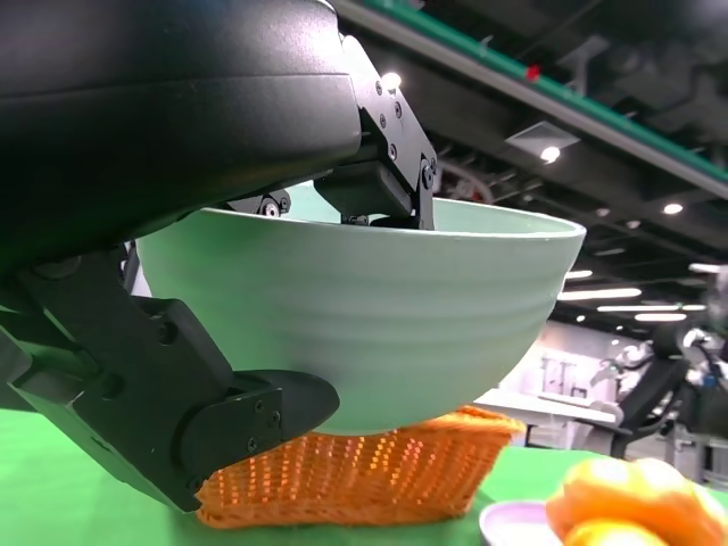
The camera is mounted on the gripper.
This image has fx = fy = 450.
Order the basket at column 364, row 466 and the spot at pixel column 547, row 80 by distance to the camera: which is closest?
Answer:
the basket at column 364, row 466
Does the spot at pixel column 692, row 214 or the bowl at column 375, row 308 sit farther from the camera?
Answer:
the spot at pixel column 692, row 214
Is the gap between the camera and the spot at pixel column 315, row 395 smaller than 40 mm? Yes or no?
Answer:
no
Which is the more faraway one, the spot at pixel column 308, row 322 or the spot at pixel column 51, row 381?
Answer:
the spot at pixel column 308, row 322
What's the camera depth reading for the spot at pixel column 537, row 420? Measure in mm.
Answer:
about 1197 mm
